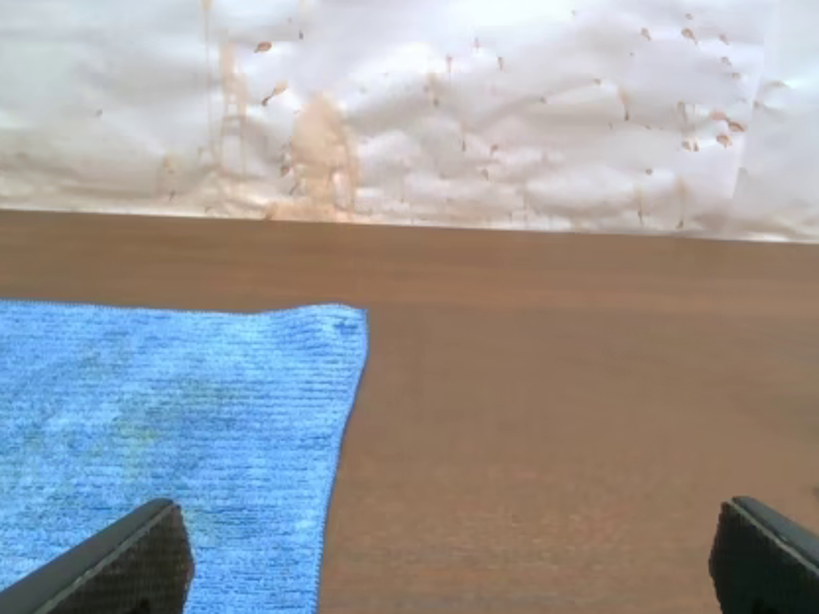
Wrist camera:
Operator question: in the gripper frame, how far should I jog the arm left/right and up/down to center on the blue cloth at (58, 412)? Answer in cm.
Left by 23.2 cm, down by 14.6 cm.
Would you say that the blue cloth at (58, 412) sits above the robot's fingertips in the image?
Yes.
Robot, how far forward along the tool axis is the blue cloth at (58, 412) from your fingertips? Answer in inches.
Approximately 8.5 in.
